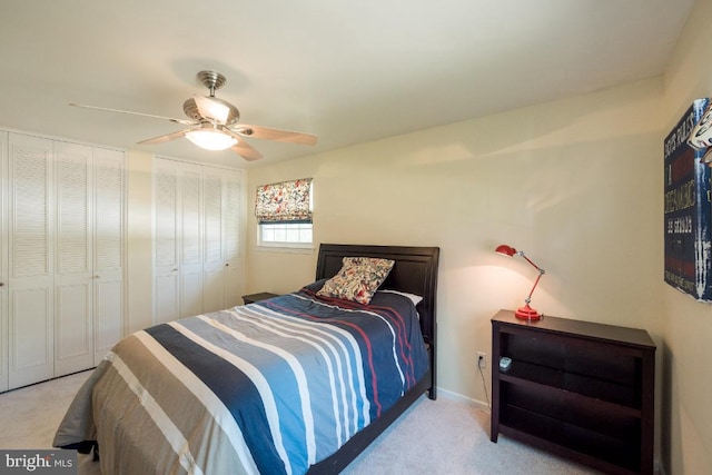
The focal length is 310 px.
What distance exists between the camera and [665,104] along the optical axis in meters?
1.80

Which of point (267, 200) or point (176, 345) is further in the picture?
point (267, 200)

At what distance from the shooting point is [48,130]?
2.84 metres

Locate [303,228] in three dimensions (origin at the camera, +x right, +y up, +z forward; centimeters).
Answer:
(-68, 11, 396)

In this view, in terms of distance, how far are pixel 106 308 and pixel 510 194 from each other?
13.7ft

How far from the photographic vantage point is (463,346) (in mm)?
2619

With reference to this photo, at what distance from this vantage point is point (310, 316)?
2.29 metres

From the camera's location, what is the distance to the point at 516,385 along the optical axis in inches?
89.6

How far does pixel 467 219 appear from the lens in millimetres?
2602

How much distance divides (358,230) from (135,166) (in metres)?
2.65

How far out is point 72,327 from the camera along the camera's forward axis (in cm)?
315

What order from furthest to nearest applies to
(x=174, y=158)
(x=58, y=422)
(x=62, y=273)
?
(x=174, y=158) > (x=62, y=273) > (x=58, y=422)

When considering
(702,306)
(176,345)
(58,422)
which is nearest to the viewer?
(702,306)

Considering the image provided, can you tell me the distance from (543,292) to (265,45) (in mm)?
2381

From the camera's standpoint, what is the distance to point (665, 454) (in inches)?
69.4

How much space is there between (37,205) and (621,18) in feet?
14.9

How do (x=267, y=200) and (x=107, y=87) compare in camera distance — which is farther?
(x=267, y=200)

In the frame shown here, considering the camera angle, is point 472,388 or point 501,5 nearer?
point 501,5

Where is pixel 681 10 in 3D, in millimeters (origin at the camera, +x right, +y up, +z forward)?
(1401, 977, 1333)

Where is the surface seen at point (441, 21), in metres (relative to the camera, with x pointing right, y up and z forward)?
(0.39, 0.98, 1.41)

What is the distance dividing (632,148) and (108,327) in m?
4.90

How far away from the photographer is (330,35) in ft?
4.92

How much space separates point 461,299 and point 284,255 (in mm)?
2382
